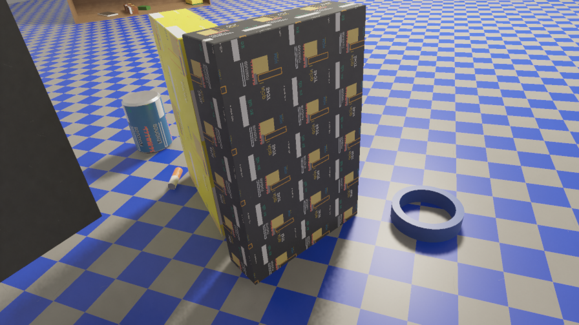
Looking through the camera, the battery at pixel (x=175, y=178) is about 64.3 centimeters away.
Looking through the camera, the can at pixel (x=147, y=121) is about 71.1 centimeters away.
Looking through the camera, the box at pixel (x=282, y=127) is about 38.0 centimeters away.
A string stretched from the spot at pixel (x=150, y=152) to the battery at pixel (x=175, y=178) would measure 13.9 centimeters.
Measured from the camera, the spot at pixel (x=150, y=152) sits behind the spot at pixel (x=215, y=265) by 26.2 centimeters.
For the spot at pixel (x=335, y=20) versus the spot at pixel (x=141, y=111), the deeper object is the spot at pixel (x=141, y=111).
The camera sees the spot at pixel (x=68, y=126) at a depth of 89.1 centimeters.
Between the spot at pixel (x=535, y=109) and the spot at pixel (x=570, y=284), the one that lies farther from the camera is the spot at pixel (x=535, y=109).
